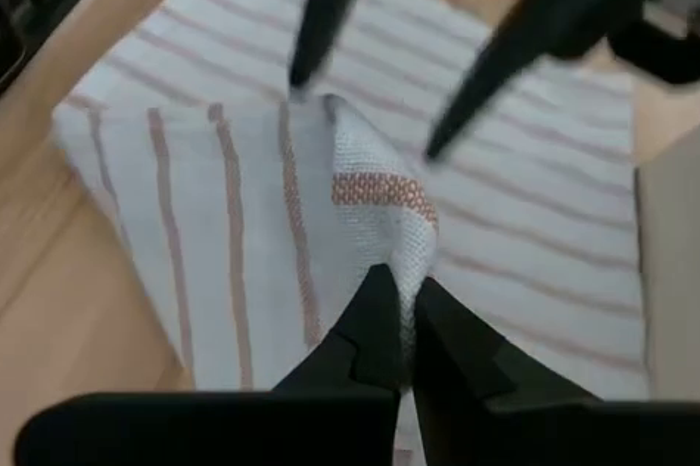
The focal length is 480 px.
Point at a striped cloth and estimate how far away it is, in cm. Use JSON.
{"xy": [528, 192], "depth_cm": 32.3}
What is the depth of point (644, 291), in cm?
31.2
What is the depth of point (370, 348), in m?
0.069
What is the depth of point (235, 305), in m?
0.228
